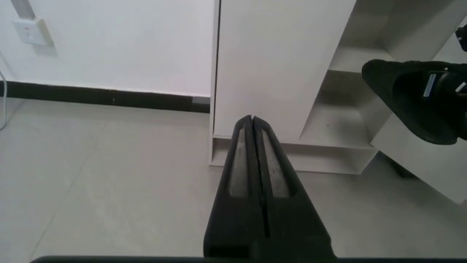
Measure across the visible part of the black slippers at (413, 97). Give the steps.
True size ≈ 9.1 cm
Opposite edges: (413, 133), (415, 61)
Apparent size = √((415 − 413)² + (133 − 61)²) = 72 px
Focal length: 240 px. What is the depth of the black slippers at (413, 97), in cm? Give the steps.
Distance = focal length × true size / apparent size = 240 × 9.1 / 72 = 30.3 cm
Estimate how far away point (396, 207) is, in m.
0.625
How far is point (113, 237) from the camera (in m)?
0.493
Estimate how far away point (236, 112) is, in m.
0.509
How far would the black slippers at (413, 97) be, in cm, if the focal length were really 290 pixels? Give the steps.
Distance = focal length × true size / apparent size = 290 × 9.1 / 72 = 36.7 cm
